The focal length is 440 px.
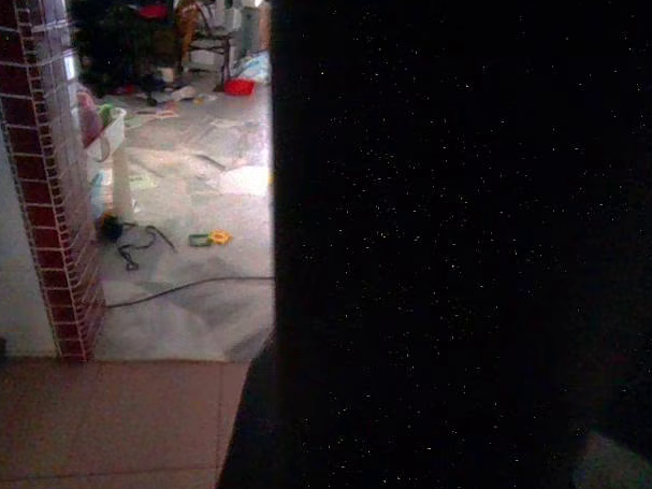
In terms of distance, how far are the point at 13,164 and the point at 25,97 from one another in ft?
0.425

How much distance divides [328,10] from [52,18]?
3.056ft

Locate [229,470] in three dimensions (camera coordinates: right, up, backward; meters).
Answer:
(-0.014, -0.032, -0.063)

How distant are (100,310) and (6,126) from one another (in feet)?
1.709

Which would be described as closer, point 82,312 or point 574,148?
point 574,148

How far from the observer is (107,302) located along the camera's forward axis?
1210mm

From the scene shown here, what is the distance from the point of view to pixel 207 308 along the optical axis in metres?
1.254

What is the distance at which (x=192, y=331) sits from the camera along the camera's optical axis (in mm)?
1170

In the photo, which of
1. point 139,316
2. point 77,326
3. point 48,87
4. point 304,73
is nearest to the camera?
point 304,73

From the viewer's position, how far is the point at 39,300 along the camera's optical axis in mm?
940

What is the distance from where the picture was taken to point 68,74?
0.827 meters

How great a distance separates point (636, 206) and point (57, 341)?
1165mm

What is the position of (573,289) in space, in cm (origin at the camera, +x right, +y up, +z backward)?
(2.9, -0.5, -5.0)

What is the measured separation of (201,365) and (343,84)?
1.124 m

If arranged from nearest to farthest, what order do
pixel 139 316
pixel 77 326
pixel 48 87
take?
pixel 48 87
pixel 77 326
pixel 139 316

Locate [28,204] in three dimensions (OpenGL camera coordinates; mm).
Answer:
(-560, 75, -819)

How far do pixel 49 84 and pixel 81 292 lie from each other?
0.441 m

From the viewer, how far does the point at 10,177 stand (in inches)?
31.37

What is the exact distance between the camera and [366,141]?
0.148 ft

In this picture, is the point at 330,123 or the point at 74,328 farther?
the point at 74,328

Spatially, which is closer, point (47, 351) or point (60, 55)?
point (60, 55)

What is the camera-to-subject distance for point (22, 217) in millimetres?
838

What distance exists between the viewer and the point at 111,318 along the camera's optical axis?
3.805 ft
